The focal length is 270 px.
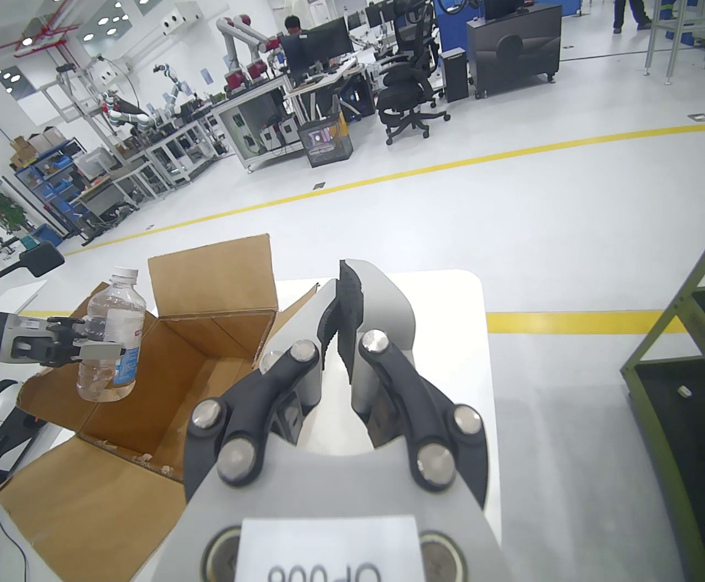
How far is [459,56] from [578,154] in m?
1.964

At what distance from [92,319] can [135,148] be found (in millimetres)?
5607

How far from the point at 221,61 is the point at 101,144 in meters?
2.610

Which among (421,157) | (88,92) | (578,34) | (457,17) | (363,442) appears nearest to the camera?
(363,442)

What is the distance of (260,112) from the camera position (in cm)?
336.0

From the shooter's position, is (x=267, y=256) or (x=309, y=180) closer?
(x=267, y=256)

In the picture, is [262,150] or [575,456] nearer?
[575,456]

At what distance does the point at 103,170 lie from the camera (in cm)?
437.2

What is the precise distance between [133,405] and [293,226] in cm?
192.7

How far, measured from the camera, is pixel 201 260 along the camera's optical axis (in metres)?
0.463

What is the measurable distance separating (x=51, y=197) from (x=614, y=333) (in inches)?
268.14

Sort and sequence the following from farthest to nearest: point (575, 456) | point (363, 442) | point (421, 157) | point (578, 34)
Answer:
point (578, 34)
point (421, 157)
point (575, 456)
point (363, 442)

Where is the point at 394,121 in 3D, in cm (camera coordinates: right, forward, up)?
(56.4, 263.1, 164.9)

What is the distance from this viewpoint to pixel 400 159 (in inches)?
95.57

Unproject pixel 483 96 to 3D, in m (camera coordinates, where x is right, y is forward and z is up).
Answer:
(1.618, 2.776, 2.085)

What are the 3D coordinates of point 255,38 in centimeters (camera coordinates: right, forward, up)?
(-101.4, 307.6, 301.6)

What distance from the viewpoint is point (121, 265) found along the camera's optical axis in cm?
302.5

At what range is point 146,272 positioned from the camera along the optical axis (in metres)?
2.641

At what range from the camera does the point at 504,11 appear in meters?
2.204

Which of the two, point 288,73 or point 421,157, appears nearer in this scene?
point 421,157

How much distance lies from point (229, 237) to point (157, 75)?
467.9cm

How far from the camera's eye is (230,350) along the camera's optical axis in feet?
1.850

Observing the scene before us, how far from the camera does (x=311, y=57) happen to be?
288.4 centimetres
